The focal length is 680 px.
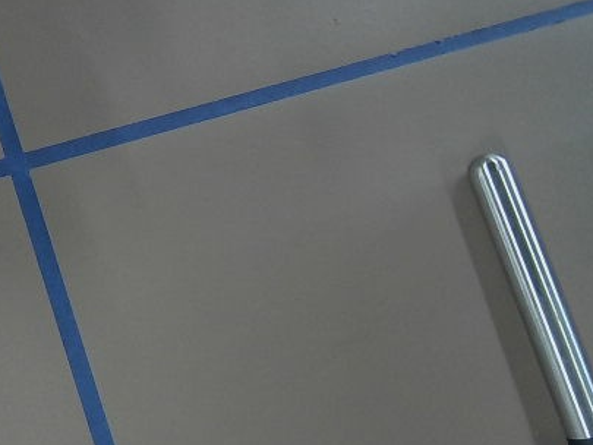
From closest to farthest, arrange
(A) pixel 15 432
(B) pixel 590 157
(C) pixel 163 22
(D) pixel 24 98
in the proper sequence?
(A) pixel 15 432 → (D) pixel 24 98 → (C) pixel 163 22 → (B) pixel 590 157

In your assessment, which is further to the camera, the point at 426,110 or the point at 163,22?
the point at 426,110

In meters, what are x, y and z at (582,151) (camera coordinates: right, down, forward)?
(0.183, -0.046, 0.452)

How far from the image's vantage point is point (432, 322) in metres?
0.410

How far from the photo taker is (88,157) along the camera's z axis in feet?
1.233

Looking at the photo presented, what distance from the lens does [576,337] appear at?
413 mm

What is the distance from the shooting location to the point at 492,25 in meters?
0.451

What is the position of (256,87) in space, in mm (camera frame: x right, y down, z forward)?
(-24, -81, 406)

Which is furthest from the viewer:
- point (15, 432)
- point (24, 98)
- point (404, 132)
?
point (404, 132)

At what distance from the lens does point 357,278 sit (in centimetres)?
40.3

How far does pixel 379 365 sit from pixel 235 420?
3.54 inches

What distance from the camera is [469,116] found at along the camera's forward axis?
43.7 centimetres

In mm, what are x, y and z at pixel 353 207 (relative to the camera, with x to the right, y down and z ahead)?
(34, -9, 409)

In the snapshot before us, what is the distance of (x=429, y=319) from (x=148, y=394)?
169mm

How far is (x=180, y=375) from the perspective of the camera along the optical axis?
37.0 cm

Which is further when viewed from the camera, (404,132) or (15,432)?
(404,132)

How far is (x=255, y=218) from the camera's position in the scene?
1.292ft

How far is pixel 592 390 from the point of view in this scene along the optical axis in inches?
15.95

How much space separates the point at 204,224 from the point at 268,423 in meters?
0.117

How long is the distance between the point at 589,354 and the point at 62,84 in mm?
355

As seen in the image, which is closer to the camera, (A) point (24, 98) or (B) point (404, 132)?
(A) point (24, 98)

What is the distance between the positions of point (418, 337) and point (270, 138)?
0.146 metres

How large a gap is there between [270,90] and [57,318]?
179 millimetres
